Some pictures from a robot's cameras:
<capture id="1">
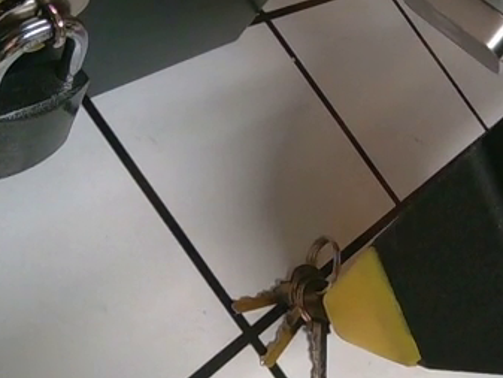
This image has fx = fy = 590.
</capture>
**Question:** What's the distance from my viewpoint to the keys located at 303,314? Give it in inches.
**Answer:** 7.7 inches

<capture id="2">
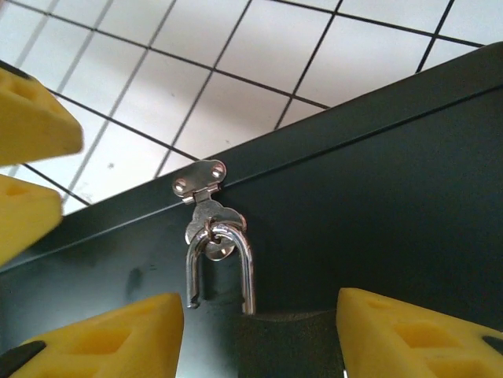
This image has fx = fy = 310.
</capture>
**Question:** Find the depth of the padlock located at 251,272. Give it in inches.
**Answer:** 4.1 inches

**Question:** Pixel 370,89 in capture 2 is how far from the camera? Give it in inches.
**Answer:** 11.5 inches

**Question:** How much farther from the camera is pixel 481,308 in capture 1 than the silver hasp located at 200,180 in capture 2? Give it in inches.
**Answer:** 0.9 inches

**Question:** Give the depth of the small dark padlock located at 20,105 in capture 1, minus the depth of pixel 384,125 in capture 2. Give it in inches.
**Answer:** 1.2 inches

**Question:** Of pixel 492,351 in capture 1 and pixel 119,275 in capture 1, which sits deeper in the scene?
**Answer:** pixel 119,275 in capture 1

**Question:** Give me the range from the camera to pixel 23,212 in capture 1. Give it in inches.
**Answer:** 6.5 inches

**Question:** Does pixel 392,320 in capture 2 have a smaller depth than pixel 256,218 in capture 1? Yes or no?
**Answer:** yes

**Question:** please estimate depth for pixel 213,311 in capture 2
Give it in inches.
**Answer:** 4.5 inches

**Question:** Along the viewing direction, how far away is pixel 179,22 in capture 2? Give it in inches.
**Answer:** 14.8 inches

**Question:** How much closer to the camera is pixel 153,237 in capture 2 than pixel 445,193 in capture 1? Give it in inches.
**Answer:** 0.8 inches

